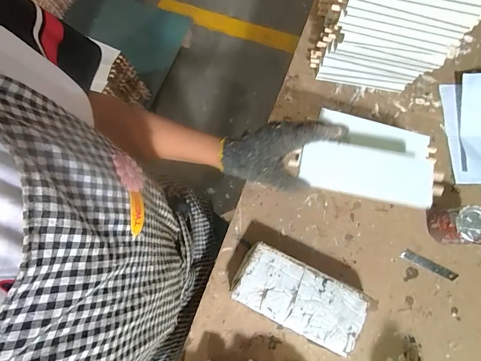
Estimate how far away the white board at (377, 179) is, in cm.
40.9
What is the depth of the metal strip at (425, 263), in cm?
52.8
